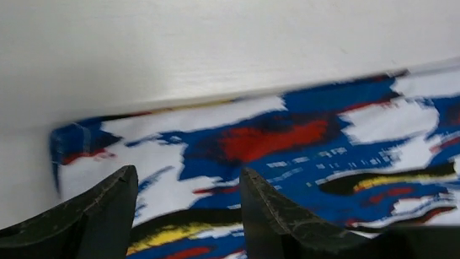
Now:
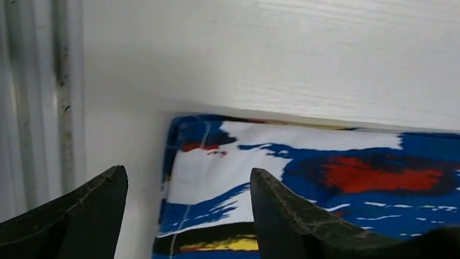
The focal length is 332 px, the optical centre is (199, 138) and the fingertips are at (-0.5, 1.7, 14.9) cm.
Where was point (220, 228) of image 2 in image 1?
[136, 229]
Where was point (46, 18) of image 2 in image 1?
out of view
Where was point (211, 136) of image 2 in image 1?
[94, 140]
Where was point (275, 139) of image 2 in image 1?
[164, 128]
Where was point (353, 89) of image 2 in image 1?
[226, 61]
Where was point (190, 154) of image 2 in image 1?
[75, 165]
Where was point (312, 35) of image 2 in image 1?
[173, 16]
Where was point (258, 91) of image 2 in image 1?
[134, 83]
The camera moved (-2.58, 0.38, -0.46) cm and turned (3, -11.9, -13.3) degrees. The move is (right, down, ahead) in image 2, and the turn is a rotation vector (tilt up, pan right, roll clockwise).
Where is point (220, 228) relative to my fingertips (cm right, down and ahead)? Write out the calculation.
Same point in image 1: (136, 229)
Lens distortion: small
With the camera's turn undone = (136, 229) rotated by (-3, 11.9, 13.3) degrees = (184, 236)
Parallax in x = 184 - 220 = -36 px
Pixels from centre = 184 - 199 = -15 px
Depth = (focal length × move right - pixels from centre × move ahead) / parallax = (332 × (-2.58) - (-15) × (-0.46)) / (-36) = (-856.56 - 6.9) / (-36) = -863.46 / (-36) = 24.0 cm
Right of the camera = (x - centre x) × depth / focal length = (220 - 199) × 24.0 / 332 = 1.5 cm
Down from the camera = (y - centre y) × depth / focal length = (228 - 138) × 24.0 / 332 = 6.5 cm
From the fingertips = (right, down, depth) - fingertips = (1.5, 6.5, 24.0) - (-0.5, 1.7, 14.9) = (2.0, 4.8, 9.1) cm
Is that point where the fingertips would close? no
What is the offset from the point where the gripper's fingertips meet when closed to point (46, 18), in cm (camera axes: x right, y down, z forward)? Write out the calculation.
Same point in image 1: out of view, so can't triangulate
Depth ≈ 17.7 cm
Right of the camera = (x - centre x) × depth / focal length = (46 - 199) × 17.7 / 332 = -8.2 cm
Down from the camera = (y - centre y) × depth / focal length = (18 - 138) × 17.7 / 332 = -6.4 cm
From the fingertips = (right, down, depth) - fingertips = (-8.2, -6.4, 17.7) - (-0.5, 1.7, 14.9) = (-7.7, -8.1, 2.8) cm
Is that point where the fingertips would close? no
